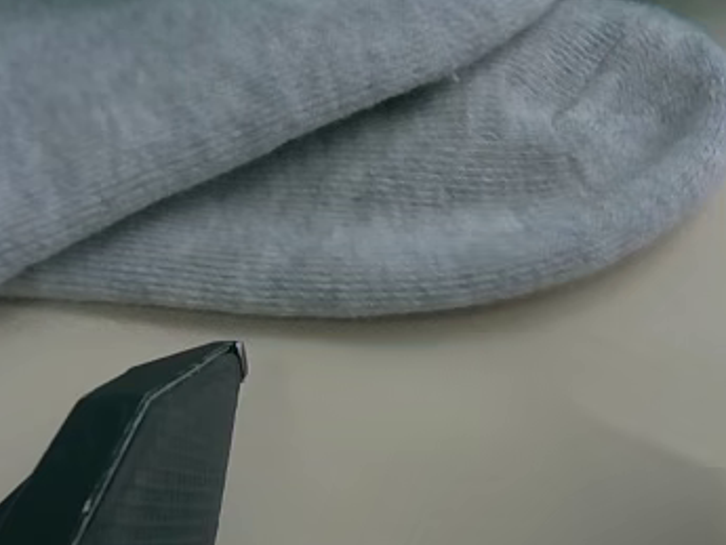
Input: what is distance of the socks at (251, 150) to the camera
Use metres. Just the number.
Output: 0.122
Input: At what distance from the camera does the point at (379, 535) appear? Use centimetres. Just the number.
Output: 10.4
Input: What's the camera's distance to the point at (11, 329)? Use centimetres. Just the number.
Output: 12.1
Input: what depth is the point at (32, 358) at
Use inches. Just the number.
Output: 4.6
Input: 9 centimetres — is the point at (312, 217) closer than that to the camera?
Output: No.
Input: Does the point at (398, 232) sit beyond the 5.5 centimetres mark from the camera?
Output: Yes.
